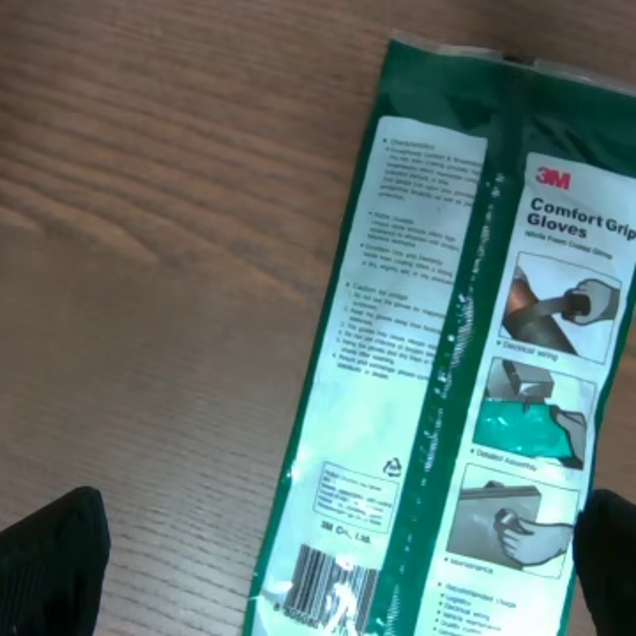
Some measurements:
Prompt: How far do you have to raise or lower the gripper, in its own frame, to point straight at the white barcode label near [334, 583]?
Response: 13.8 cm down

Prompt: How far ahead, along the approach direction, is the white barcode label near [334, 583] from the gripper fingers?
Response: 10.0 cm

